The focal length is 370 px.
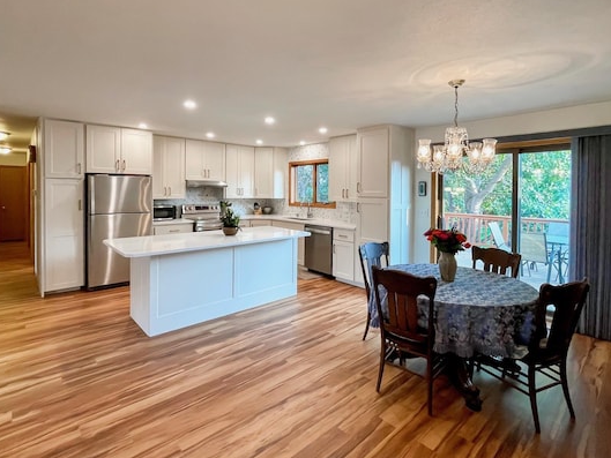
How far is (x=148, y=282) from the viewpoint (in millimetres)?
3390

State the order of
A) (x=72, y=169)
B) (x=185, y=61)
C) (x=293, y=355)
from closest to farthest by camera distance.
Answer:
(x=185, y=61) → (x=293, y=355) → (x=72, y=169)

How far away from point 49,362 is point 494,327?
330 cm

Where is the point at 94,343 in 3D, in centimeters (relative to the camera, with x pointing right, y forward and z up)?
(-193, 321, -104)

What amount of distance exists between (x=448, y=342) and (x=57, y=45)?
10.4 ft

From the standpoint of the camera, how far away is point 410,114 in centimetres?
437

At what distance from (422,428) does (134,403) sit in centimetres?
183

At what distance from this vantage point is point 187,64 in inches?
104

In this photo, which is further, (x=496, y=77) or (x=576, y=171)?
(x=576, y=171)

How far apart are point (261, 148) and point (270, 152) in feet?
0.66

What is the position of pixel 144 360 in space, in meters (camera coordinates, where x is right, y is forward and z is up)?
(-1.33, 2.92, -1.09)

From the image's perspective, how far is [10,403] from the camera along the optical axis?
7.43 ft

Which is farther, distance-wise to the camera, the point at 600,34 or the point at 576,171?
the point at 576,171

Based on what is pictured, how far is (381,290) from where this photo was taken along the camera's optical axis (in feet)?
8.93

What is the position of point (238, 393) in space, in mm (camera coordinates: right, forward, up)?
(-472, 2516, -1154)

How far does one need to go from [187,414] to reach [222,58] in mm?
2390

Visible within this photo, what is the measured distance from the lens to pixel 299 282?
5.66m

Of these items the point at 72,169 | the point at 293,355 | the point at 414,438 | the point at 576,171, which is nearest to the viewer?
the point at 414,438

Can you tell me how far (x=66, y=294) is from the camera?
468 cm

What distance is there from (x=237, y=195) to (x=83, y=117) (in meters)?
2.98

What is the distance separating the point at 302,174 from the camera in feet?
23.7

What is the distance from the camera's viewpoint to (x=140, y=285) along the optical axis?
3.57 meters

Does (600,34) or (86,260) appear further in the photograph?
(86,260)
